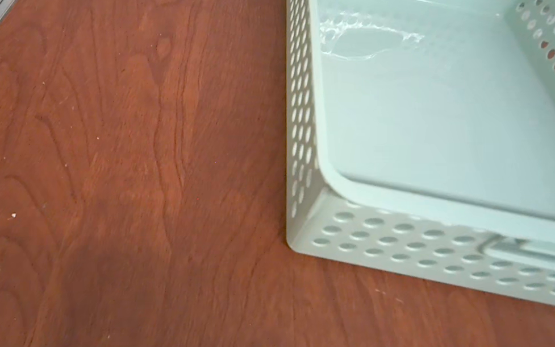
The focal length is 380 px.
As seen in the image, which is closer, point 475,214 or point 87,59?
point 475,214

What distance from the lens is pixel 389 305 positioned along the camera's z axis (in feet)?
0.819

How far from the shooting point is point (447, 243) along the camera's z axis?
0.222 m

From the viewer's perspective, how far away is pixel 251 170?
0.899ft

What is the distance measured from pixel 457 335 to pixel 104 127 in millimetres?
251

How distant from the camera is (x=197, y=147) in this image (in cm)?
27.2

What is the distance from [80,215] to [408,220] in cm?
18.2

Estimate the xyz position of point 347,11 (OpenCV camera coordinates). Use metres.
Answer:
(0.066, -0.155, 0.406)

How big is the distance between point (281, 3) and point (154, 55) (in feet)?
0.493

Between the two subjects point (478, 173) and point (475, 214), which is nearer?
point (475, 214)

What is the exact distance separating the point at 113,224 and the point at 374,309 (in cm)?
16.0

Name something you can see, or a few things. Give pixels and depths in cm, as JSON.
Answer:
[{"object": "mint-green perforated basket", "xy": [475, 267], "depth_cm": 24.1}]

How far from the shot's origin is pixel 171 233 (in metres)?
0.232

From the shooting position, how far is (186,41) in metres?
0.330

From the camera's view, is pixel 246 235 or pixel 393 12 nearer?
pixel 246 235

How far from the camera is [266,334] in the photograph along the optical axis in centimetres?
21.9

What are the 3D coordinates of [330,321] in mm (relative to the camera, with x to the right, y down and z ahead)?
(26, 77, 234)

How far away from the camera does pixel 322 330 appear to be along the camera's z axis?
229 mm
